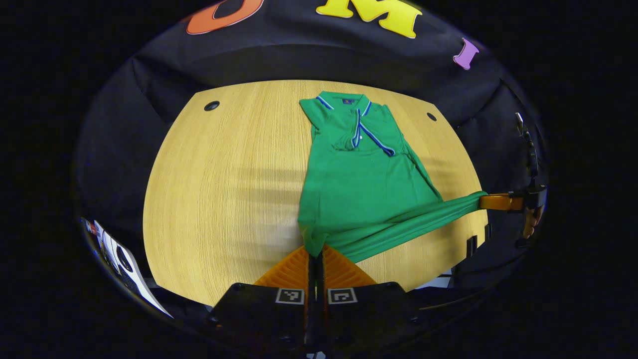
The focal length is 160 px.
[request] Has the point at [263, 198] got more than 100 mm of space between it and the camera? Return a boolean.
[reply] true
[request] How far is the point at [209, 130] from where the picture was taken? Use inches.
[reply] Estimated at 11.9 in.
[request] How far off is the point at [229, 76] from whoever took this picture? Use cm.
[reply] Depth: 34.1 cm.
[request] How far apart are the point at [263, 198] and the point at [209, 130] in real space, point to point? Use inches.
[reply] Looks like 9.8 in.
